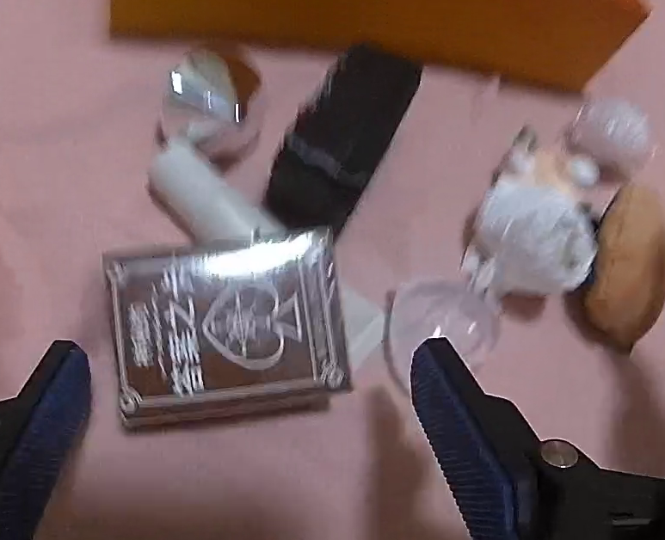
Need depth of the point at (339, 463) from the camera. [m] Close to 0.136 m.
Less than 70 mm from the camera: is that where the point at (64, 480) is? No.
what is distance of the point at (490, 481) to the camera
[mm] The point at (490, 481) sits about 78 mm away.
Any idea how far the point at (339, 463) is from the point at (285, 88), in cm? Somewhere around 12.7 cm.
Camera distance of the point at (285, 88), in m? The camera is 0.182 m from the point at (285, 88).
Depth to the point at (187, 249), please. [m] 0.118 m, roughly.
